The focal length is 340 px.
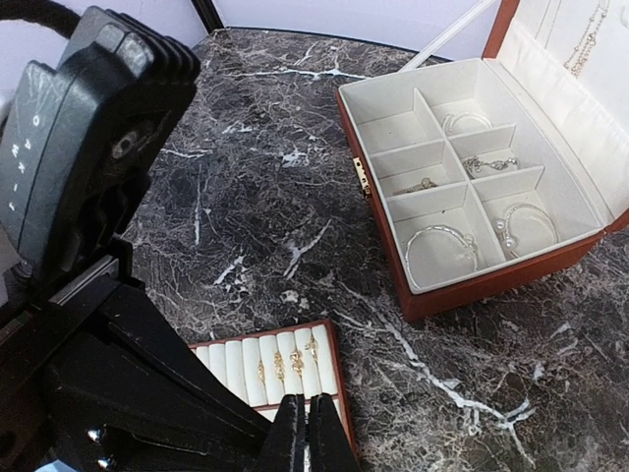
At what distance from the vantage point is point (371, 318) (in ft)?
0.881

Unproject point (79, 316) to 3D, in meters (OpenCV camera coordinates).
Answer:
(-0.067, 0.023, 0.082)

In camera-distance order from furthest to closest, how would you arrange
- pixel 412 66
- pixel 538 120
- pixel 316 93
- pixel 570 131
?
pixel 316 93, pixel 412 66, pixel 538 120, pixel 570 131

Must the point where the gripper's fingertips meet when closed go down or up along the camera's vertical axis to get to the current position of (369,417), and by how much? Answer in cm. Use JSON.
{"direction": "down", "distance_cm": 8.7}

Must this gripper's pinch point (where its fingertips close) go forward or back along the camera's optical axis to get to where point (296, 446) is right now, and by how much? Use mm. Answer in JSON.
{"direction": "back", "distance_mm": 26}

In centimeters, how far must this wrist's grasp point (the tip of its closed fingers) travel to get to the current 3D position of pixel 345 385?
17.1

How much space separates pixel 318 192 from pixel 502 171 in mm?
190

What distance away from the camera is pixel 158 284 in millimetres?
337

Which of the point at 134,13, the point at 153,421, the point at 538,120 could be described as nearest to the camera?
the point at 153,421

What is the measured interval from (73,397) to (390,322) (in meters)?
0.239

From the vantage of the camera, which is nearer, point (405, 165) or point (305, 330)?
point (305, 330)

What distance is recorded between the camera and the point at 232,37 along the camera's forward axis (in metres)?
0.565

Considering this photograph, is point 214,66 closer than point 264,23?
Yes

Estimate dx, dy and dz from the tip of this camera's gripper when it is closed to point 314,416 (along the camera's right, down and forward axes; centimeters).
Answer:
(0.2, -0.5, -1.3)

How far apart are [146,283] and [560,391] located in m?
0.413

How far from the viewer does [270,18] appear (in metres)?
0.551

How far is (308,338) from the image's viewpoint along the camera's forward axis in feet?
0.826

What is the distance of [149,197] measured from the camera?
0.403m

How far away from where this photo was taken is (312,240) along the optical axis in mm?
316

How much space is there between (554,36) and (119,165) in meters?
0.341

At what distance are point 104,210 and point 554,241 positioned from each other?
0.325m

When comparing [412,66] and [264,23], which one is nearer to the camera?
[412,66]

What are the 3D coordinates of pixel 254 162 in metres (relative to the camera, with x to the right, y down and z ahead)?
(-0.060, -0.086, 0.382)

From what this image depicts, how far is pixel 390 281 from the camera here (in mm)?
279

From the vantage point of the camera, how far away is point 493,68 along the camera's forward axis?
291 mm

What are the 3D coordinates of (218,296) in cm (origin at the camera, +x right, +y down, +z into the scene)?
(-8.3, 5.7, 31.3)

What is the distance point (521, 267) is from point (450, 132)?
0.603ft
